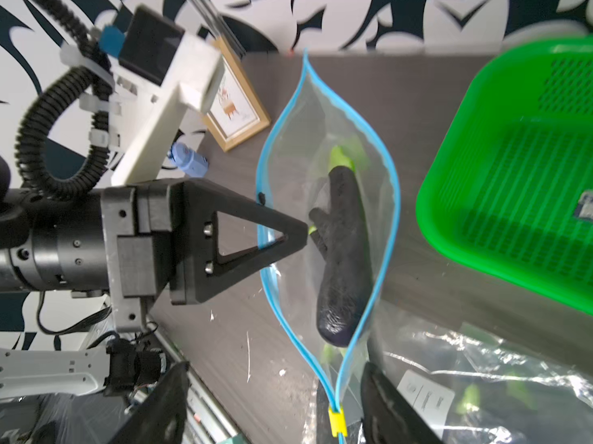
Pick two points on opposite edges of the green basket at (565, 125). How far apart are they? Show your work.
Physical span: about 25.7 cm
Edges: (548, 41), (548, 296)
Apparent span = 296 - 41 = 255 px
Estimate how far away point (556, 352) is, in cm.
29.5
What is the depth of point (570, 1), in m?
0.350
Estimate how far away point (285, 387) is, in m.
0.449
